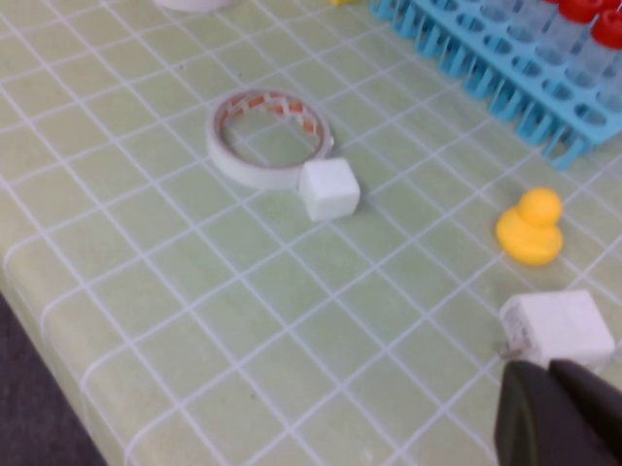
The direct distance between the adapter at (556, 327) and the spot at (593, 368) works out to 51 mm.
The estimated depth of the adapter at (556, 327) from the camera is 370 mm.
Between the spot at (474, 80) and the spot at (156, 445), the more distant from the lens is the spot at (474, 80).
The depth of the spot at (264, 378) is 350 mm.
